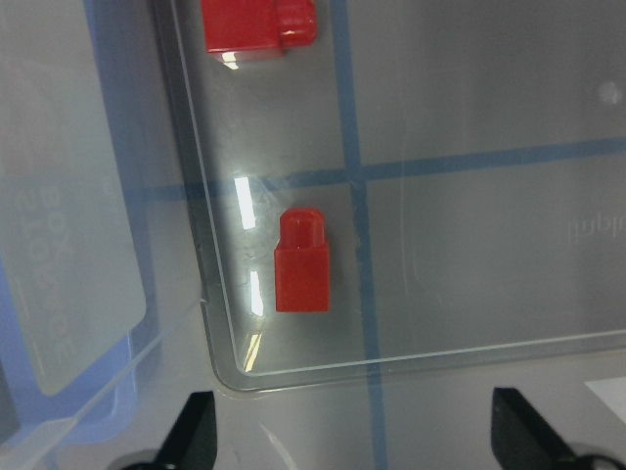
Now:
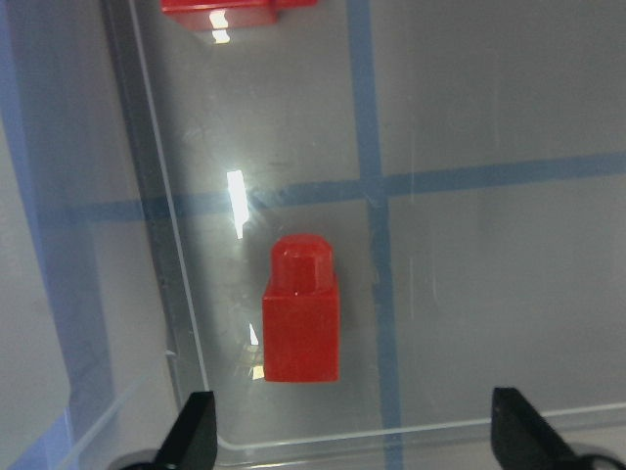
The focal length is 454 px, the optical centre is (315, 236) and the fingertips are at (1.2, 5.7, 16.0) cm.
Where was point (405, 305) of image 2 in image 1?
[380, 262]
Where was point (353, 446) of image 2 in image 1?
[343, 373]
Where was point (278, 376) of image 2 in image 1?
[285, 307]
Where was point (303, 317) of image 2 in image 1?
[304, 265]
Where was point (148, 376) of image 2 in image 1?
[185, 319]
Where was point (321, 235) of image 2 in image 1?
[316, 208]
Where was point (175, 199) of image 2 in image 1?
[209, 183]
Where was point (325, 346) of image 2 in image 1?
[319, 285]
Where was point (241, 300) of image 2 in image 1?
[257, 258]
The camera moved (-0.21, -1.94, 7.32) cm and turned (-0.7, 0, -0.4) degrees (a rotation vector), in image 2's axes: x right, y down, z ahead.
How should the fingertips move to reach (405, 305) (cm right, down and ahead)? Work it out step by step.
Match in image 1: (380, 262)
Lens distortion: small
Without the rotation = (380, 262) rotated by (0.7, 0, 0.4) degrees = (380, 257)
Disparity in y = 257 - 305 = -48 px
Pixels from centre = 257 - 236 = 21 px
Depth = (focal length * move down - pixels from centre * move ahead) / disparity = (454 * (-1.94) - 21 * 7.32) / (-48) = (-880.76 - 153.72) / (-48) = -1034.48 / (-48) = 21.6 cm
Right of the camera = (x - centre x) * depth / focal length = (405 - 315) * 21.6 / 454 = 4.3 cm
Down from the camera = (y - centre y) * depth / focal length = (305 - 236) * 21.6 / 454 = 3.3 cm
Offset = (right, down, depth) - fingertips = (4.3, 3.3, 21.6) - (1.2, 5.7, 16.0) = (3.1, -2.4, 5.6) cm
Would closing now pinch that exact spot? no
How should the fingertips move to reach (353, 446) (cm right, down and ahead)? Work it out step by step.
Match in image 1: (343, 373)
Lens distortion: small
Without the rotation = (343, 373) rotated by (0.7, 0, 0.4) degrees = (342, 367)
Disparity in y = 367 - 446 = -79 px
Pixels from centre = 367 - 236 = 131 px
Depth = (focal length * move down - pixels from centre * move ahead) / disparity = (454 * (-1.94) - 131 * 7.32) / (-79) = (-880.76 - 958.92) / (-79) = -1839.68 / (-79) = 23.3 cm
Right of the camera = (x - centre x) * depth / focal length = (353 - 315) * 23.3 / 454 = 2.0 cm
Down from the camera = (y - centre y) * depth / focal length = (446 - 236) * 23.3 / 454 = 10.8 cm
Offset = (right, down, depth) - fingertips = (2.0, 10.8, 23.3) - (1.2, 5.7, 16.0) = (0.8, 5.1, 7.3) cm
Would closing now pinch that exact spot? no
